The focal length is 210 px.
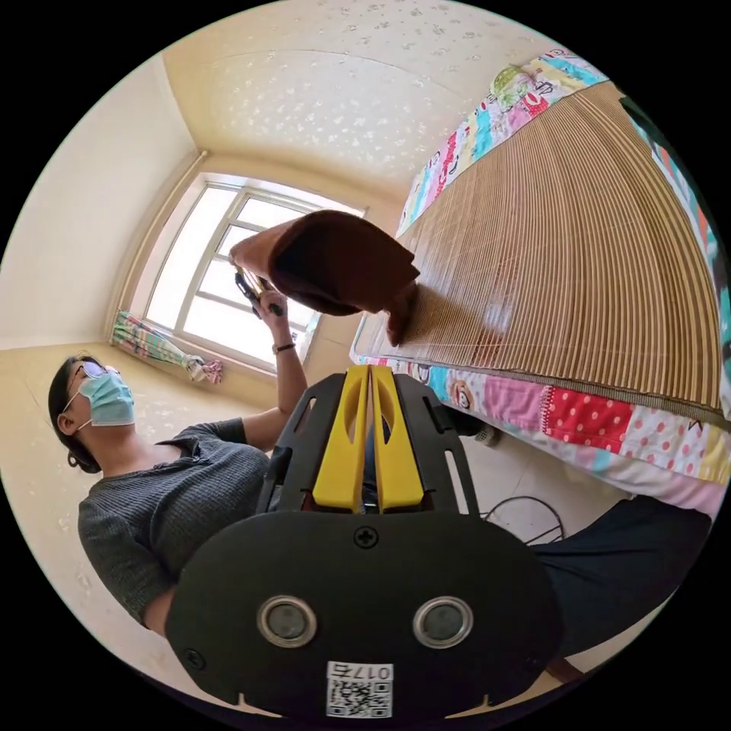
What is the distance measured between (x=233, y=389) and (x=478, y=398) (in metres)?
2.04

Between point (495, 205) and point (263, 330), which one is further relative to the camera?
point (263, 330)

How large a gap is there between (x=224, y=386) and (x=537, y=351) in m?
2.18

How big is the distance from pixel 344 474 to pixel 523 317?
0.34 m

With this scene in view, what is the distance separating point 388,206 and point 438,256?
62.83 inches

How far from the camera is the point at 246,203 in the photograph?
5.387 feet

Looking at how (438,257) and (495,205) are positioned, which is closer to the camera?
(495,205)

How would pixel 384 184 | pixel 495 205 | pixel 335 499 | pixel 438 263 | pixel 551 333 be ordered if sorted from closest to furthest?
1. pixel 335 499
2. pixel 551 333
3. pixel 495 205
4. pixel 438 263
5. pixel 384 184

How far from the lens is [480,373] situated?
1.071 ft

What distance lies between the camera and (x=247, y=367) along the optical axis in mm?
1784

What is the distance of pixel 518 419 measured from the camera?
0.806 feet

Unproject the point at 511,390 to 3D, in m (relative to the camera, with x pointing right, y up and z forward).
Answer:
(0.202, -0.023, 0.258)

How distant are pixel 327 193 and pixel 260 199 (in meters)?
0.77

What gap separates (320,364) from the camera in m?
1.88

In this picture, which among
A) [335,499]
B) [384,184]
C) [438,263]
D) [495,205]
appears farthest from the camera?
[384,184]

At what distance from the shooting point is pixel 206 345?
1.76m

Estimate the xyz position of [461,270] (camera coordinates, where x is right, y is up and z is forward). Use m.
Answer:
(0.236, 0.257, 0.467)

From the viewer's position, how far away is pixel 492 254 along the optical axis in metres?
0.36

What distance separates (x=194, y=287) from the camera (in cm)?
168.0

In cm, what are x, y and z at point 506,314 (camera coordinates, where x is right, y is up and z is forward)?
(23.1, 9.7, 30.0)

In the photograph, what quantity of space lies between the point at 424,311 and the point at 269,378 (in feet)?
5.38

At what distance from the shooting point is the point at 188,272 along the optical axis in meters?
1.64

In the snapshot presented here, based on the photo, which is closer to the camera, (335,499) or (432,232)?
(335,499)
